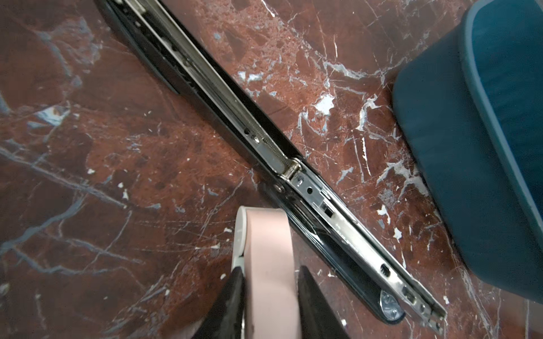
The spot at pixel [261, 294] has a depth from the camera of 83 mm.
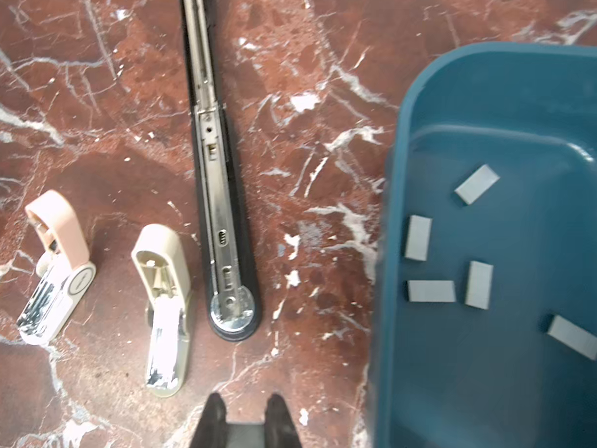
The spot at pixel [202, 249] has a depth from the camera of 221 mm.
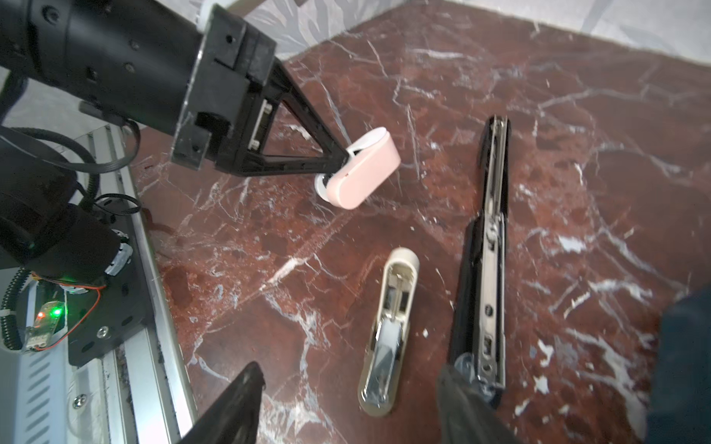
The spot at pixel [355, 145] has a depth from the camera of 200 mm.
